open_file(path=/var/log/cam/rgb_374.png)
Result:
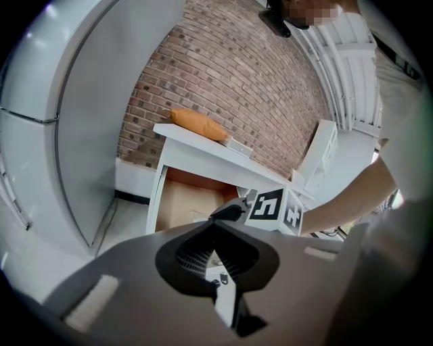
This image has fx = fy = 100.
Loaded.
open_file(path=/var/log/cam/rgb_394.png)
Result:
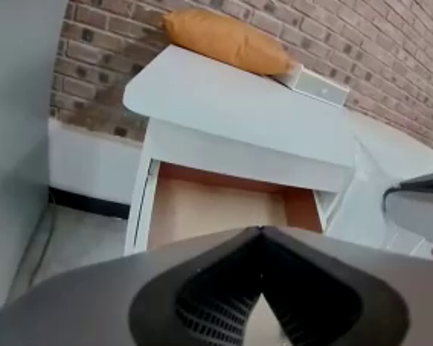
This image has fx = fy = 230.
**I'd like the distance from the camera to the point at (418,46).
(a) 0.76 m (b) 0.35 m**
(a) 0.76 m

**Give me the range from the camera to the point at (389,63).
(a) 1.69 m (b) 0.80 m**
(b) 0.80 m

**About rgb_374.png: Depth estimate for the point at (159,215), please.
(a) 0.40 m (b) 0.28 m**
(b) 0.28 m

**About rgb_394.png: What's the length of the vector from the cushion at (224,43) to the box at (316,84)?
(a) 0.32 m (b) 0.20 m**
(a) 0.32 m

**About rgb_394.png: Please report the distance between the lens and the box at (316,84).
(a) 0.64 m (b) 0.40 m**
(a) 0.64 m

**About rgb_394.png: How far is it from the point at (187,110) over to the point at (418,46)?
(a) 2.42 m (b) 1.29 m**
(b) 1.29 m

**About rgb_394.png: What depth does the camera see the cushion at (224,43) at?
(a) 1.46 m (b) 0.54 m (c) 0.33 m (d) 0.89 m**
(b) 0.54 m

